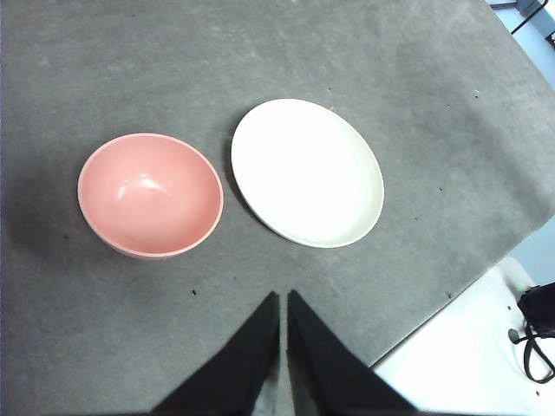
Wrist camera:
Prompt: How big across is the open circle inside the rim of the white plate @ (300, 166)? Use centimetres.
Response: 18.7 cm

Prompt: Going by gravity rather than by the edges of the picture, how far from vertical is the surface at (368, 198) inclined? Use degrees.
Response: 70°

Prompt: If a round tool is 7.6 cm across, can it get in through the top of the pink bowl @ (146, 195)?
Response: yes

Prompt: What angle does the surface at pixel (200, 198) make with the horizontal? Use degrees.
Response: 47°

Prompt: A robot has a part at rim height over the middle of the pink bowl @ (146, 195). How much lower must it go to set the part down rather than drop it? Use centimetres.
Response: 4.4 cm

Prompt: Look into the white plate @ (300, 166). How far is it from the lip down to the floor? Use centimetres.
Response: 1.5 cm

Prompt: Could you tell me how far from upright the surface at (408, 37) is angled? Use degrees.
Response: 90°

